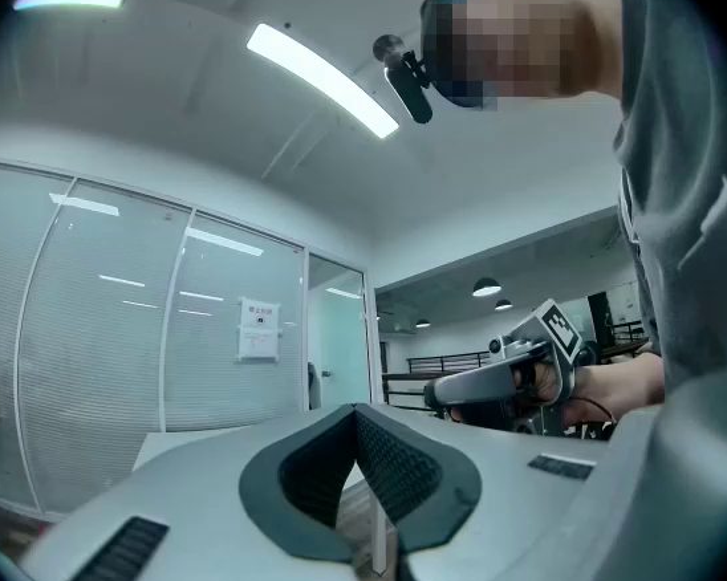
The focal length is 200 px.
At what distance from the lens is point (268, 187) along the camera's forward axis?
6.094 feet

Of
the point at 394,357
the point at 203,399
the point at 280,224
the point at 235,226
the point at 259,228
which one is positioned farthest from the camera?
the point at 394,357

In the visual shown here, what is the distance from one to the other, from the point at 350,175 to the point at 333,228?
83.0cm

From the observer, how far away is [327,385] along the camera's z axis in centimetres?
183.2

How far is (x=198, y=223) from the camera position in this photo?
1281 mm

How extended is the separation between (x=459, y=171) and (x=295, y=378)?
2.892 m

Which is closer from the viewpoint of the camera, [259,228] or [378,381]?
[259,228]

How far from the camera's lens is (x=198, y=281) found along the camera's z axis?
120.8 centimetres

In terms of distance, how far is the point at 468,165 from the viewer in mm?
2058

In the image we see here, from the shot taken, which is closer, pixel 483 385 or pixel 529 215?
pixel 483 385

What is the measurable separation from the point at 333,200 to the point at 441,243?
148.6cm

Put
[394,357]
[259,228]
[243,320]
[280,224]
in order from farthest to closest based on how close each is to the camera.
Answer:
[394,357] → [280,224] → [259,228] → [243,320]

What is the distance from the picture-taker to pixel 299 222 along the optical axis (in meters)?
2.051

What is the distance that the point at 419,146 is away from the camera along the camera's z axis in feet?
6.981

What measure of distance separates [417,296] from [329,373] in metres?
4.133

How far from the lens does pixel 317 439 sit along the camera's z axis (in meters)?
0.070

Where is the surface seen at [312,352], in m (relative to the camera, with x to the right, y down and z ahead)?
(-0.484, 0.586, 1.812)

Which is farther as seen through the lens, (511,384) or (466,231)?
(466,231)

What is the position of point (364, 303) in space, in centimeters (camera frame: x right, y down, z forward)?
(0.9, 16.0, 253.7)

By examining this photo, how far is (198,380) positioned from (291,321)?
0.871m

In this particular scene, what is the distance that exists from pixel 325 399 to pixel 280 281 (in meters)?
1.208

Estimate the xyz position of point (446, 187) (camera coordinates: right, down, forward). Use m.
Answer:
(1.023, -1.274, 2.243)

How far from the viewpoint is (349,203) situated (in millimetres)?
2798
